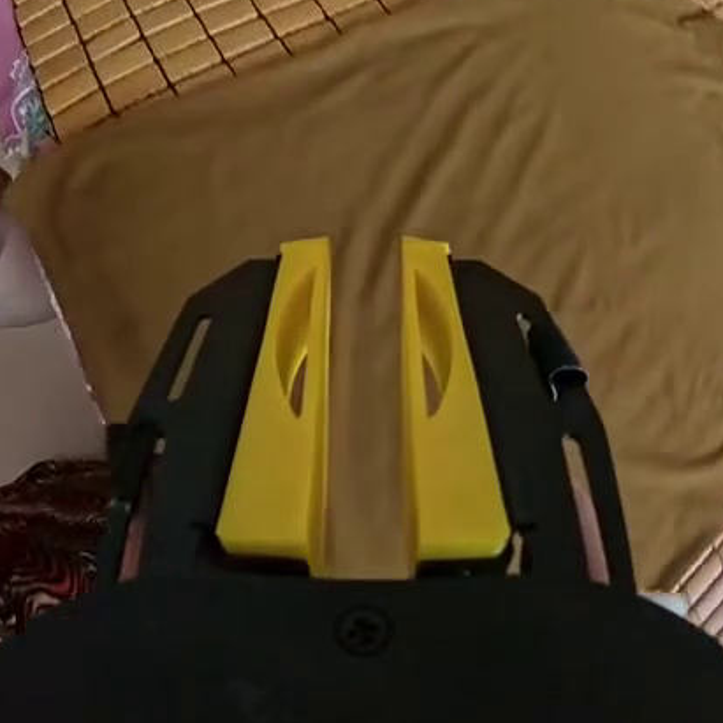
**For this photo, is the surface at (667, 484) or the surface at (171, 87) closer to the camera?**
The surface at (171, 87)

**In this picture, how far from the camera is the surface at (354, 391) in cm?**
Roughly 29.7 centimetres

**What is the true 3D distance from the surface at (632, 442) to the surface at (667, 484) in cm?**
Roughly 5.1 centimetres

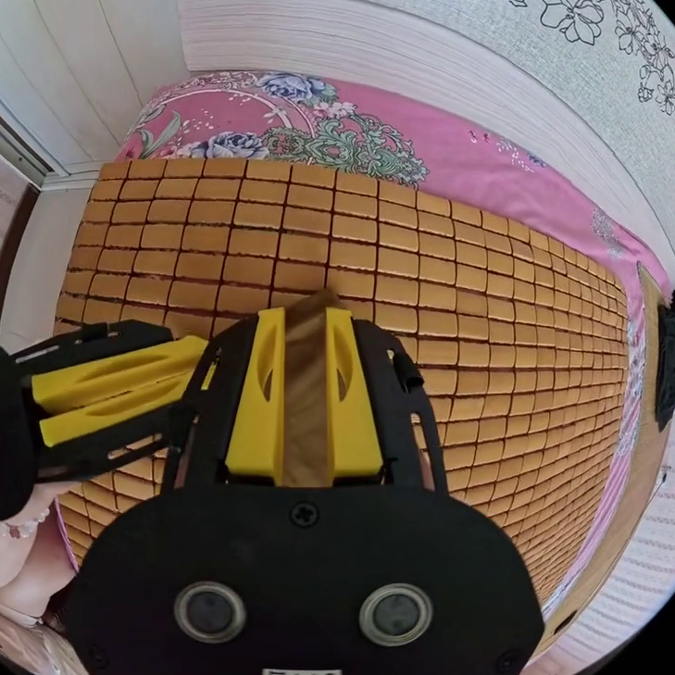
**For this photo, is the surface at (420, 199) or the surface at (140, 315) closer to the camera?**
The surface at (140, 315)

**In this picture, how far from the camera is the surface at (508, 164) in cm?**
Roughly 26.9 centimetres

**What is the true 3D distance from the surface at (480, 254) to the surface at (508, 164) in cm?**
Roughly 18.3 centimetres

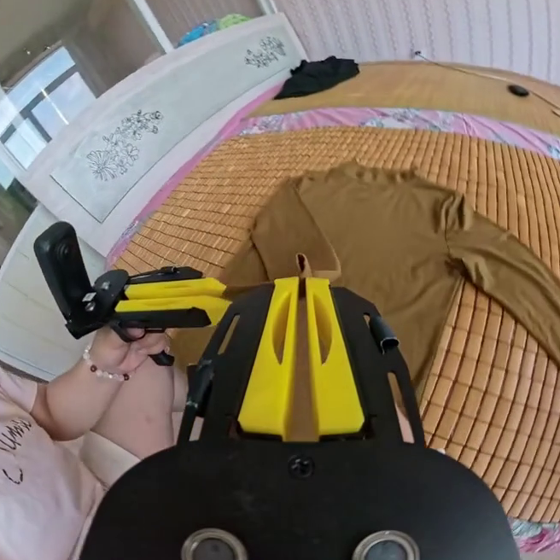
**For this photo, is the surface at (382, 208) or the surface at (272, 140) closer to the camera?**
The surface at (382, 208)

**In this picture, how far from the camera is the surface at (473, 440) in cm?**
Roughly 22.1 centimetres

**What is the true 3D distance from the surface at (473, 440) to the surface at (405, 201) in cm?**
Roughly 48.9 centimetres

